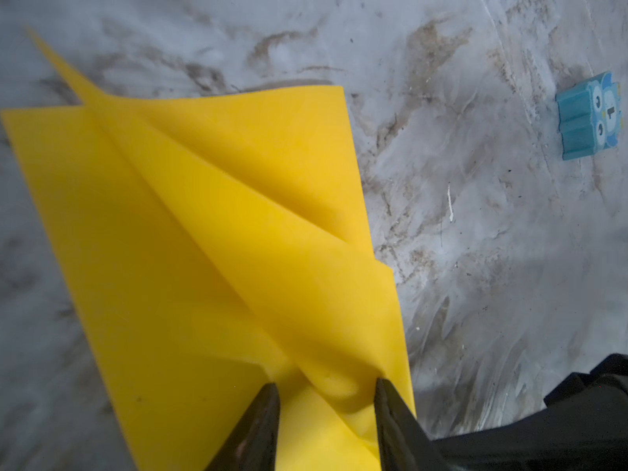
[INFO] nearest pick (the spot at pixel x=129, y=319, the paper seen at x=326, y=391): spot at pixel x=129, y=319
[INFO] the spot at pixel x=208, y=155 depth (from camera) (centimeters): 8.6
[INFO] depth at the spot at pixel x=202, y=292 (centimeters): 8.5
